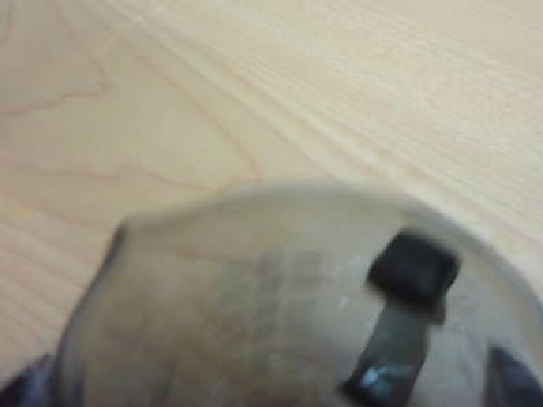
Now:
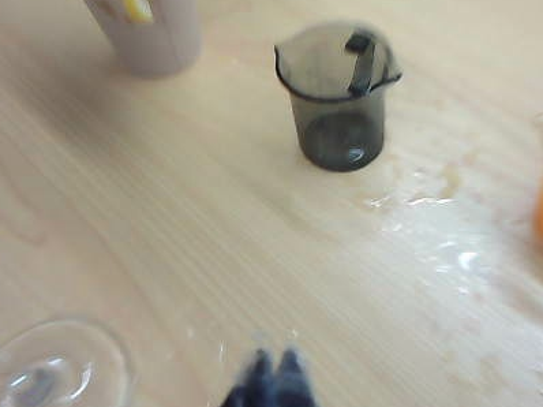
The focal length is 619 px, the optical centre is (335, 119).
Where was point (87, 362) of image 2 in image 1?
out of view
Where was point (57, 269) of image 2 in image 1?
out of view
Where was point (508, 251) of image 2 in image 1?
out of view
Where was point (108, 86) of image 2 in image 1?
out of view
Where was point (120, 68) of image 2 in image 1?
out of view
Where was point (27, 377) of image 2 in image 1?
out of view
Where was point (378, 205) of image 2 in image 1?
out of view
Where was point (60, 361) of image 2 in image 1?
out of view
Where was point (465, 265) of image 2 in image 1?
out of view
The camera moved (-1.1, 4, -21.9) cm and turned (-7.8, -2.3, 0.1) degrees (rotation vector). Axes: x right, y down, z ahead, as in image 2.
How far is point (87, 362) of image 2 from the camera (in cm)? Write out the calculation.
Same point in image 1: out of view, so can't triangulate
Depth by eye ≈ 28.0 cm
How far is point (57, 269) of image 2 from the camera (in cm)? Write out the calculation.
Same point in image 1: out of view, so can't triangulate
Depth by eye ≈ 31.1 cm
